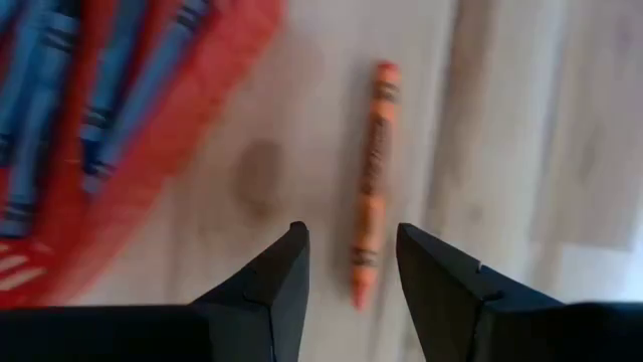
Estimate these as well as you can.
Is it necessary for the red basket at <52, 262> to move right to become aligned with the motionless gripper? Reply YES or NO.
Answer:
YES
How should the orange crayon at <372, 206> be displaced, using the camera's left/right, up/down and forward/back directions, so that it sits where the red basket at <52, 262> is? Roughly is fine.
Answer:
Left: 12 cm, down: 2 cm and back: 0 cm
